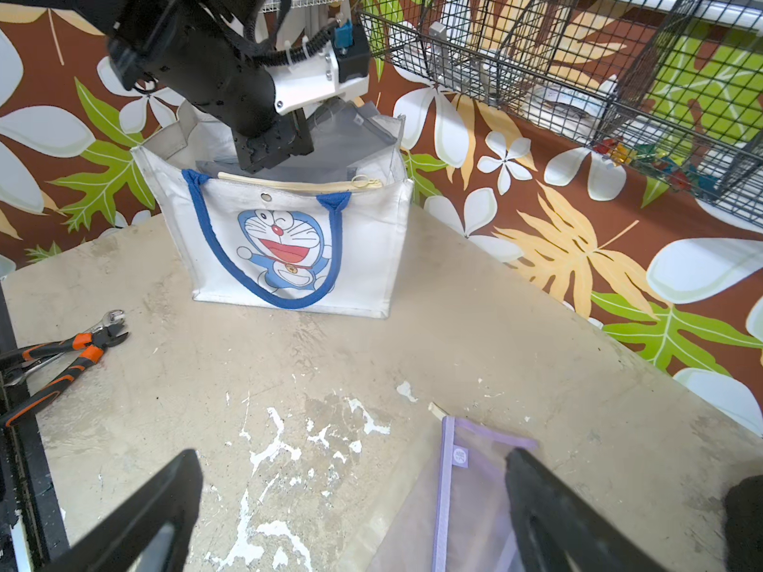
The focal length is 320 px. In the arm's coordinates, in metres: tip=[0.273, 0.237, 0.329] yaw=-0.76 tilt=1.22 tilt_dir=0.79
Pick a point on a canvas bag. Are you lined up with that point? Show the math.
Canvas bag: pixel (279, 265)
Spot straight below the gripper: (332, 570)
Error right in the picture ~ -0.097 m
Error up in the picture ~ 0.314 m
Picture right, in the arm's axes = (cos(yaw), sin(yaw)) = (cos(-0.76), sin(-0.76)) = (0.725, -0.689)
Picture up, in the arm's axes = (-sin(yaw), cos(yaw)) = (0.689, 0.725)
Move = error right * picture right + error up * picture up = -0.097 * (0.725, -0.689) + 0.314 * (0.689, 0.725) = (0.146, 0.294) m
Goal = tip + move = (0.273, 0.237) + (0.146, 0.294) = (0.419, 0.531) m
Distance to move = sqrt(0.146**2 + 0.294**2) = 0.328 m
Lined up (within 0.02 m)? 0.328 >= 0.02, so no
